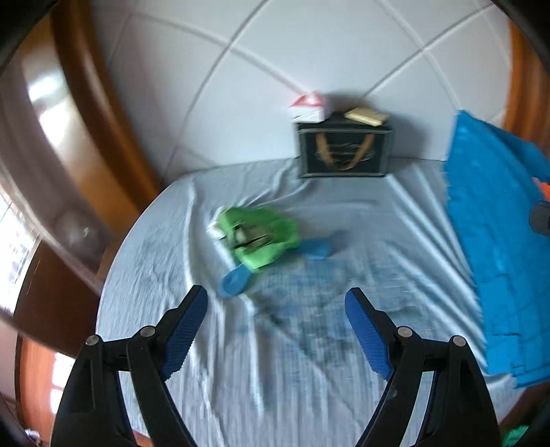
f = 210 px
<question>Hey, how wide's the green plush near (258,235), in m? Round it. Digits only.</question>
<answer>0.15</answer>
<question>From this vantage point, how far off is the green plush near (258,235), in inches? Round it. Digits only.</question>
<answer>18</answer>
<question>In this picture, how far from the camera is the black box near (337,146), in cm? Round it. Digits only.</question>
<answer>52</answer>
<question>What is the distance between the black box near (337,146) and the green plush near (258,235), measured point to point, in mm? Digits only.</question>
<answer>317</answer>
